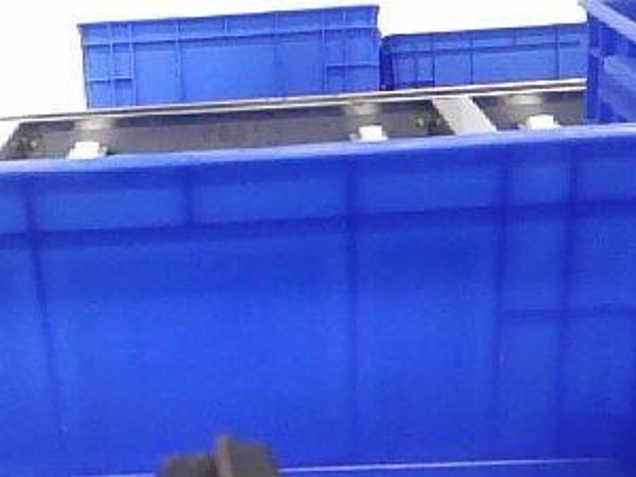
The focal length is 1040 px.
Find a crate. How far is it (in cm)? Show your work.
Pixel: (291, 54)
Endpoints: (83, 66), (377, 47)
Apparent span = √((377 - 83)² + (66 - 47)²) = 295 px
True span ≈ 42.6 cm
Depth = focal length · true span / apparent span = 1040 · 42.6 / 295 = 150.2 cm
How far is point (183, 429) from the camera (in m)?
0.489
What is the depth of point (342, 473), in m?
0.492
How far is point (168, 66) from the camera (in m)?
1.523
